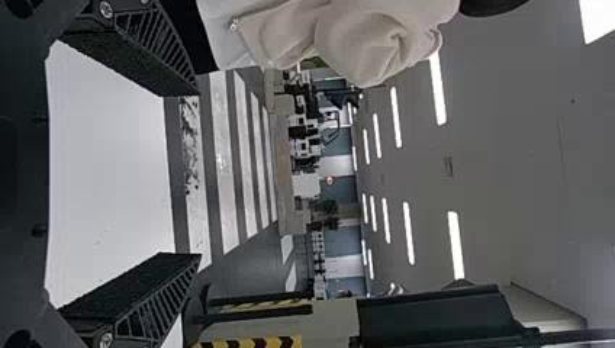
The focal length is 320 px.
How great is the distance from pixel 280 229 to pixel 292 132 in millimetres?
3731

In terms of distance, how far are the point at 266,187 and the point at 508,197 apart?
12.362 ft

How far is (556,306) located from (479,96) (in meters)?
1.971

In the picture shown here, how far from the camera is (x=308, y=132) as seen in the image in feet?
32.423

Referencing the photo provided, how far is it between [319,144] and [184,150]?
8.052 metres

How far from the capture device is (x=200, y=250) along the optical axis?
8.496 ft

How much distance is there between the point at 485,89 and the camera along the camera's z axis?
303.8cm

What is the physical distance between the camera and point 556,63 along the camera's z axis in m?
2.123

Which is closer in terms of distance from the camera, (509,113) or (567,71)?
(567,71)

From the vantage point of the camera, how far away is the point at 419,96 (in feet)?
16.295

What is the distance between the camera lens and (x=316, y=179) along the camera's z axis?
360.21 inches

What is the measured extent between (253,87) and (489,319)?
470.7 centimetres

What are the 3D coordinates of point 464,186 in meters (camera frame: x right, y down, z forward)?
(1.789, 0.161, 3.687)

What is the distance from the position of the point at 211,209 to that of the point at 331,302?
54.75 inches

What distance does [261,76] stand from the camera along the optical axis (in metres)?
6.237

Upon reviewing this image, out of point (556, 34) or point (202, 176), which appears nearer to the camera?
point (556, 34)

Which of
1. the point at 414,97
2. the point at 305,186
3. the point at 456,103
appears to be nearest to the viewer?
the point at 456,103

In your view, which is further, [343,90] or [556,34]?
[343,90]

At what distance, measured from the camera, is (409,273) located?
21.549 feet

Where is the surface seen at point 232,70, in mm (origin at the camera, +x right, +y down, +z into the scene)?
(-1040, -1338, 4104)

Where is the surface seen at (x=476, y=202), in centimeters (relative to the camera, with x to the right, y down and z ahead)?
(179.0, 32.4, 342.3)

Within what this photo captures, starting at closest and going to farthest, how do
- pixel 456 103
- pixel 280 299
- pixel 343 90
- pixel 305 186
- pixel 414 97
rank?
pixel 280 299 → pixel 456 103 → pixel 414 97 → pixel 343 90 → pixel 305 186

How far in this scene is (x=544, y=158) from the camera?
231.4 centimetres
